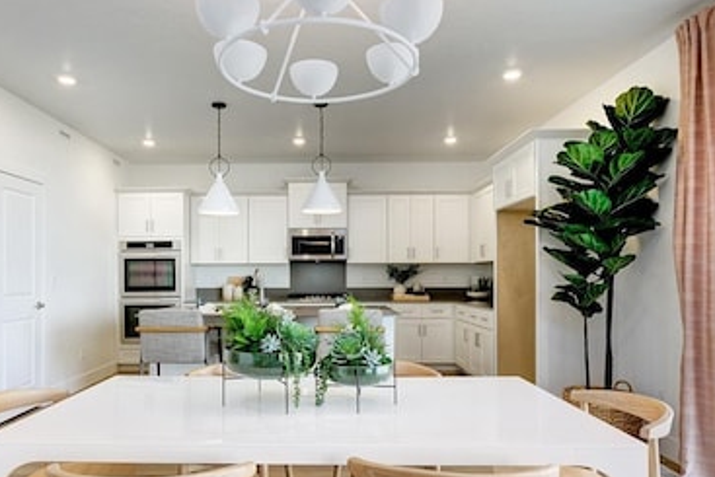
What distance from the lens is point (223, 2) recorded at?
1.71 meters

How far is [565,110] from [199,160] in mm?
4292

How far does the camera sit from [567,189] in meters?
3.77

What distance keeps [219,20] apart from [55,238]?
4164 millimetres

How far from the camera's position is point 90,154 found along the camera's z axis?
19.3ft

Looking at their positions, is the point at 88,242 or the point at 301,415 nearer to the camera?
the point at 301,415

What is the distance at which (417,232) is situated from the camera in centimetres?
691

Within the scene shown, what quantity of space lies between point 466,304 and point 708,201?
3.49m

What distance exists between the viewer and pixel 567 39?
3659 mm

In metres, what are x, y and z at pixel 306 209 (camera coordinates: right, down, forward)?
(-0.44, -0.24, 4.60)

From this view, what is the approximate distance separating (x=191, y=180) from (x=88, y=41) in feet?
12.2

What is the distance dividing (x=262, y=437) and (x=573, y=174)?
2.88m

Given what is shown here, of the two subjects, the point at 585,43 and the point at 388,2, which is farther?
the point at 585,43

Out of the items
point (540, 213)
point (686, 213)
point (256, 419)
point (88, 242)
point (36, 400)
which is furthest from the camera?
point (88, 242)

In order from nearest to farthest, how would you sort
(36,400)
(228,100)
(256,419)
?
(256,419) → (36,400) → (228,100)

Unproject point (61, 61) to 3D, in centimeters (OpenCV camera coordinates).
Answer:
(-206, -122, 372)

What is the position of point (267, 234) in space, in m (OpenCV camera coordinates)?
(-1.14, -0.04, 6.81)

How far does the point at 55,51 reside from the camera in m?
3.56

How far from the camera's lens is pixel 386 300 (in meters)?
7.09

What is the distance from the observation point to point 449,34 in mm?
3500

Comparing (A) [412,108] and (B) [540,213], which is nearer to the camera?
(B) [540,213]

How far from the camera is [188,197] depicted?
672 cm

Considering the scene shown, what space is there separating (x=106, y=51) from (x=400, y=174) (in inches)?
167
